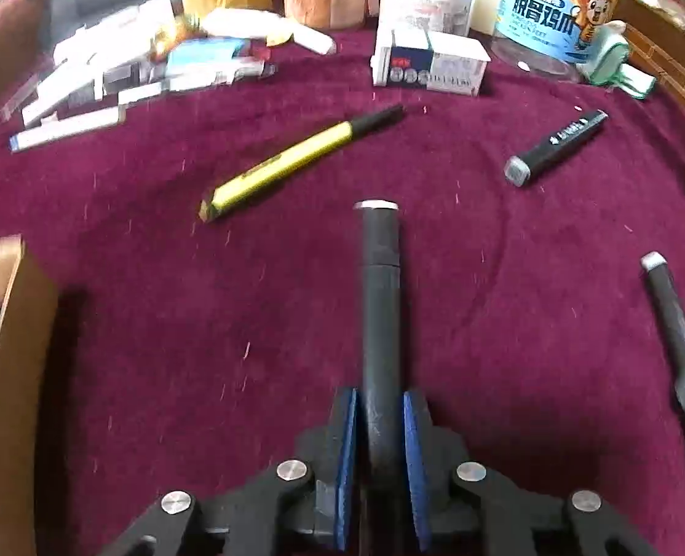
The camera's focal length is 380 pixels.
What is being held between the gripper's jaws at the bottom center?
A black marker
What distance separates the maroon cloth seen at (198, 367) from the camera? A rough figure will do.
5 inches.
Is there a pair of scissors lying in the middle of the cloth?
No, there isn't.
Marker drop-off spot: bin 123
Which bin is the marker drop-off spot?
Bin 123
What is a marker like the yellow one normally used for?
It is used for writing, drawing or highlighting.
